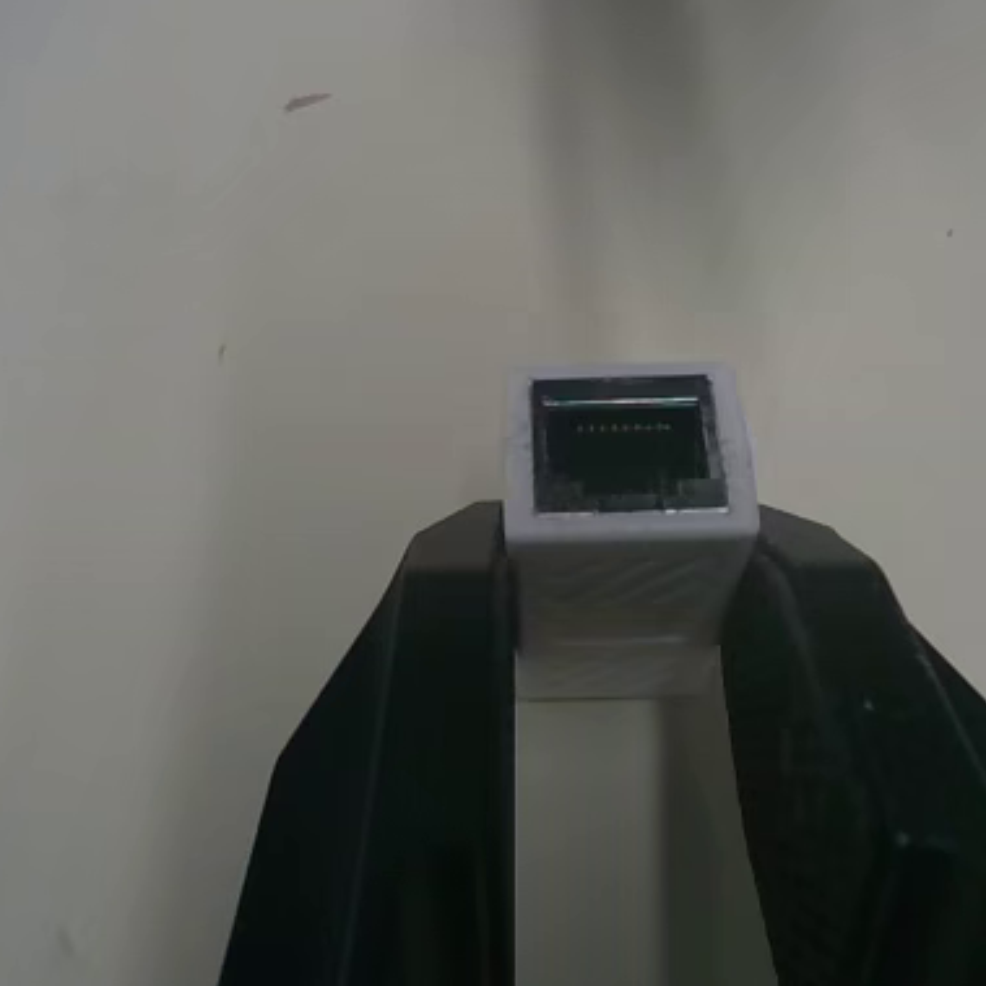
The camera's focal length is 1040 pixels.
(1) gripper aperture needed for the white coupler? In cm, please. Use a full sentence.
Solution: To grasp the white coupler, the gripper must open about 2.0 cm.
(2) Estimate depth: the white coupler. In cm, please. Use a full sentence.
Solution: The white coupler sits 8.4 cm from the camera.
